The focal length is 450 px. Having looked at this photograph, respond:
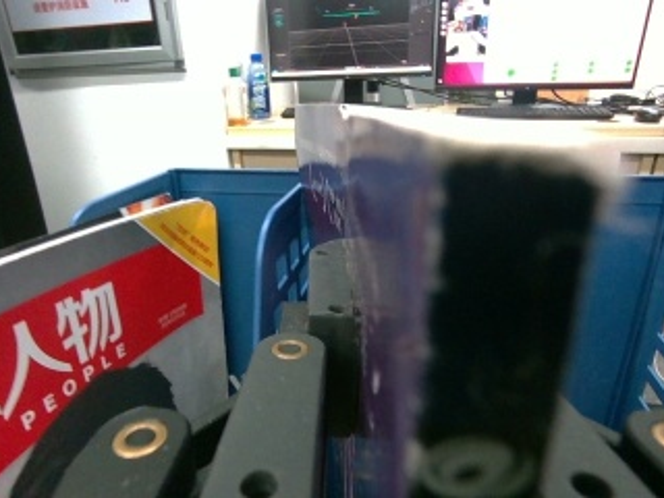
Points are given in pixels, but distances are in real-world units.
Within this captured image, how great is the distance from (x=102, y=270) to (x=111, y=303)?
15 mm

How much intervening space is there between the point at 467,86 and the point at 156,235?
153.9 centimetres

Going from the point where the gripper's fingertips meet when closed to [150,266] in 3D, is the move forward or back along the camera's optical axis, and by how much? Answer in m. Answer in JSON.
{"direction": "forward", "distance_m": 0.101}

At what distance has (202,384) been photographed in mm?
261

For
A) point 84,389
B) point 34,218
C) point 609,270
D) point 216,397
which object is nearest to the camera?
point 84,389

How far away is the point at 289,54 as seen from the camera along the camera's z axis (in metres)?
1.643

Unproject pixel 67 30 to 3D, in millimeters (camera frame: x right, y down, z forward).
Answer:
(-815, -674, 1362)

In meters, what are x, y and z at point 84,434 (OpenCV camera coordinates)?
(-0.100, 0.075, 0.178)

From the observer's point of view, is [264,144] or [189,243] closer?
[189,243]

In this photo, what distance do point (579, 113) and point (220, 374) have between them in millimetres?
1416

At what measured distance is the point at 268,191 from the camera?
0.239 m

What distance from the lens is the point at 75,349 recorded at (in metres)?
0.175

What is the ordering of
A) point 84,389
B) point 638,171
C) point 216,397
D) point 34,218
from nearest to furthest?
point 84,389 → point 216,397 → point 638,171 → point 34,218

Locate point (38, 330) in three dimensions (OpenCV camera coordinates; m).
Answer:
(-0.105, 0.029, 0.159)

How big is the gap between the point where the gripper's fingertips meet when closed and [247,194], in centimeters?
14.5

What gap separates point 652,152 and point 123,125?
60.25 inches

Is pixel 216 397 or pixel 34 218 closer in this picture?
pixel 216 397

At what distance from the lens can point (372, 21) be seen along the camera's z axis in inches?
60.90

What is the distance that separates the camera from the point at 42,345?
0.161 metres

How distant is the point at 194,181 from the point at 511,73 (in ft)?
4.975

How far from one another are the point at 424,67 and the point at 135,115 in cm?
97.7

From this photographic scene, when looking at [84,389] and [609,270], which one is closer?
[84,389]

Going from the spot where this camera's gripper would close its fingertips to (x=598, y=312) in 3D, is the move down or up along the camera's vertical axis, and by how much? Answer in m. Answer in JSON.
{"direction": "down", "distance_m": 0.025}

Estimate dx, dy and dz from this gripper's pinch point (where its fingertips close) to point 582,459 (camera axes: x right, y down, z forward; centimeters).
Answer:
(2.4, 1.9, -5.7)

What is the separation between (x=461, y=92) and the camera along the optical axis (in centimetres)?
159.8

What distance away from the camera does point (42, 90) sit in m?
1.446

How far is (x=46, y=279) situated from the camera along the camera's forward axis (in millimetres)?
162
